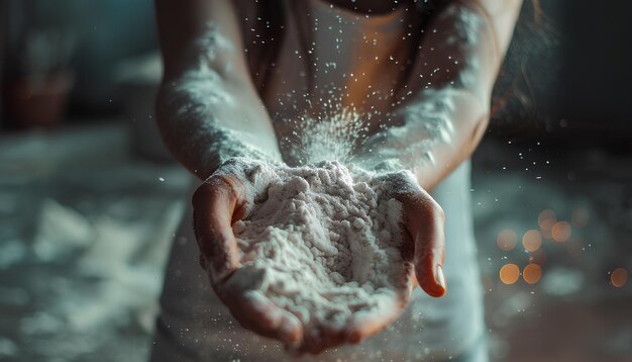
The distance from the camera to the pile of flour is thirty-two inches.
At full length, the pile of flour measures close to six inches.
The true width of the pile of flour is four inches.
